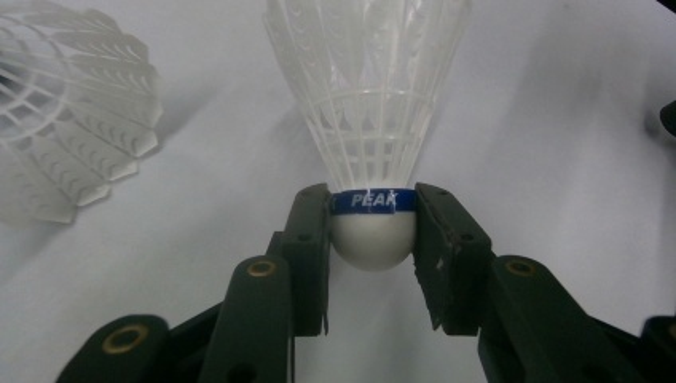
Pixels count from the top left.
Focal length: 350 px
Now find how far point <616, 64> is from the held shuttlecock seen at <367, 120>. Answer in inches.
9.0 inches.
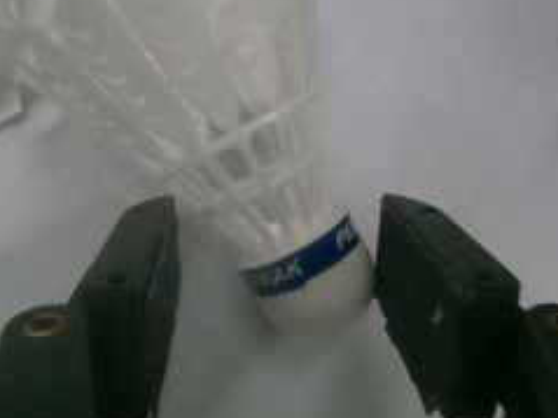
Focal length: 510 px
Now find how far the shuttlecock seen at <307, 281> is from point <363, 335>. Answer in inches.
1.8 inches.
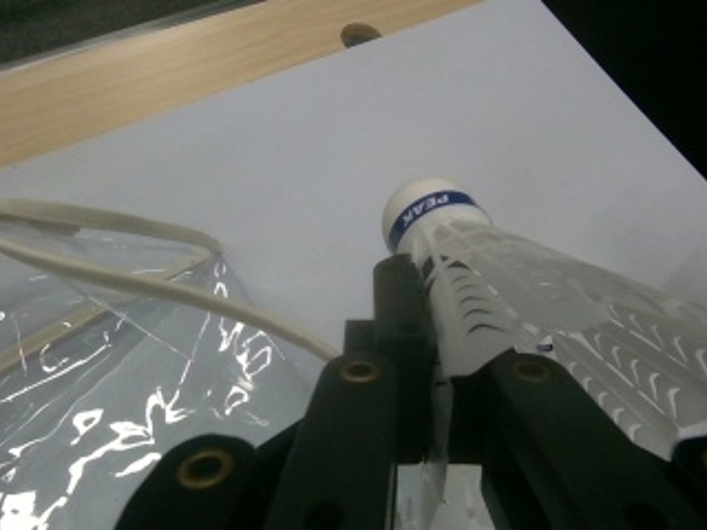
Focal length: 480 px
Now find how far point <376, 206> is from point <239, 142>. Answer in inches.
5.1 inches.
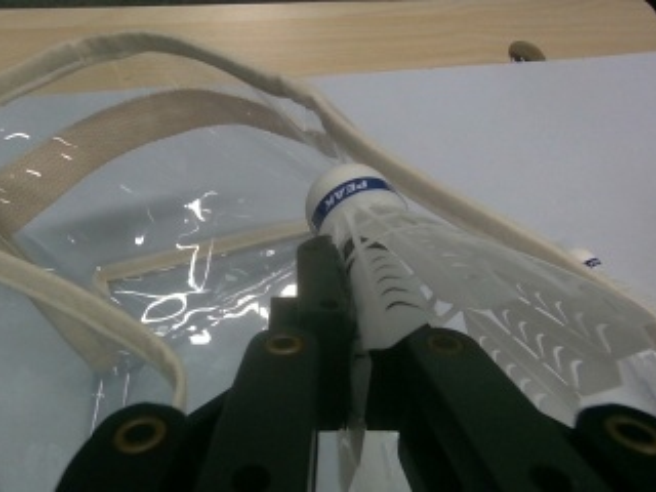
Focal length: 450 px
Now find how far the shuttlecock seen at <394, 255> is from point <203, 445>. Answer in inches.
2.6 inches.
